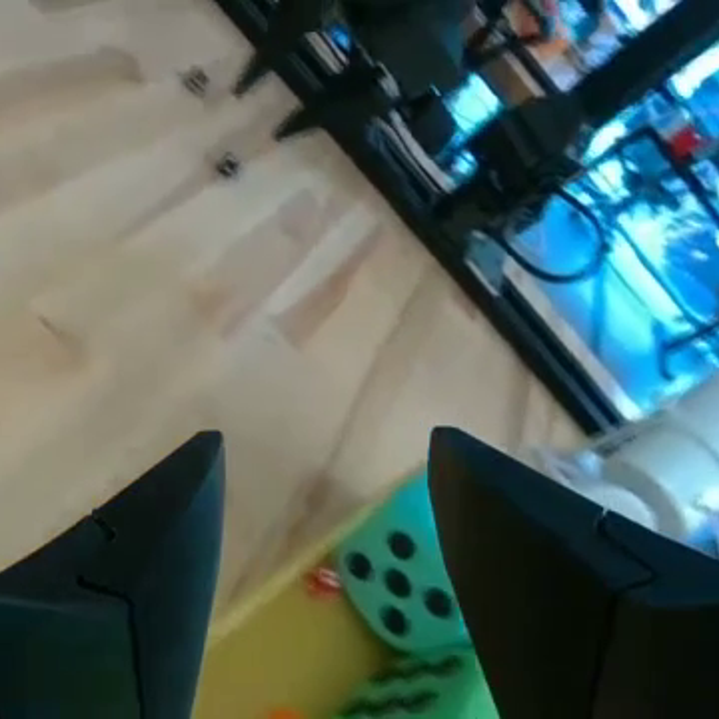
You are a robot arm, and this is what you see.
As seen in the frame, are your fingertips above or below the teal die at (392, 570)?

above

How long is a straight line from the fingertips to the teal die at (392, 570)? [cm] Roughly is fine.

approx 25 centimetres

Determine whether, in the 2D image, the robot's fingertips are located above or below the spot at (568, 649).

above

